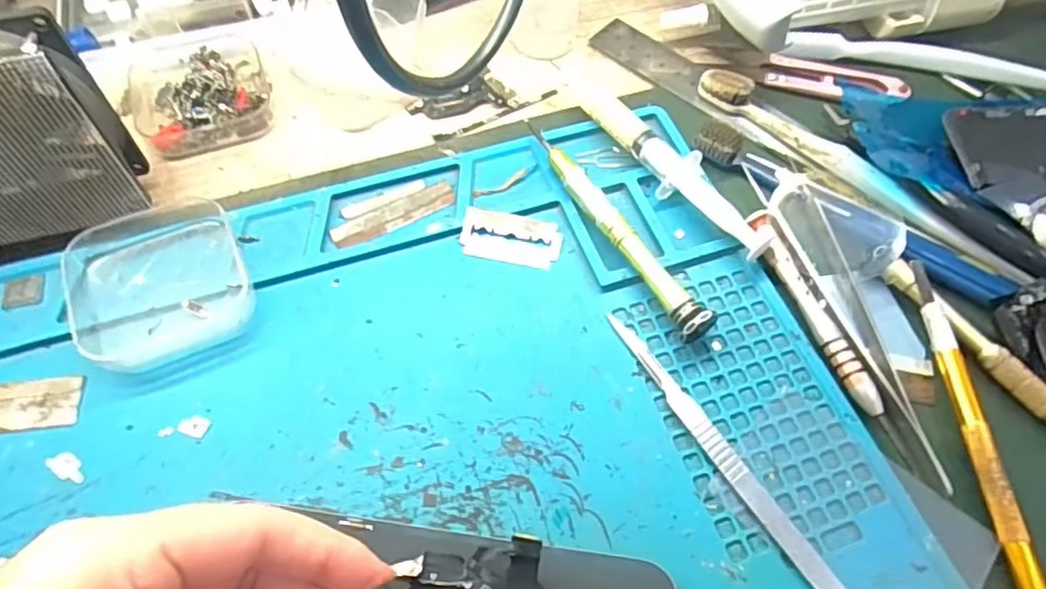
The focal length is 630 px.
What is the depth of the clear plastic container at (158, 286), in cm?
25.3
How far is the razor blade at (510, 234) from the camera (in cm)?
27.5
